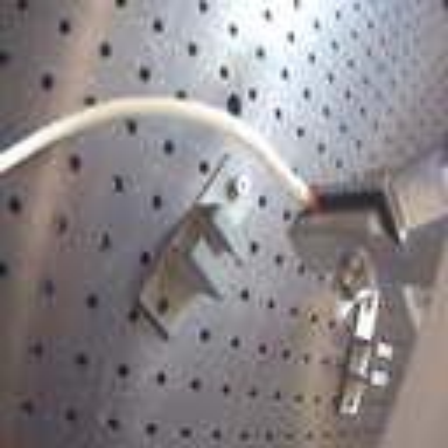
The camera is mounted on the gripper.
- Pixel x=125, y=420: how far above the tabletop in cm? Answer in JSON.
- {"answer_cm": 0.0}
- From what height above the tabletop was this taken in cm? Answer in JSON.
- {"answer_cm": 18.8}
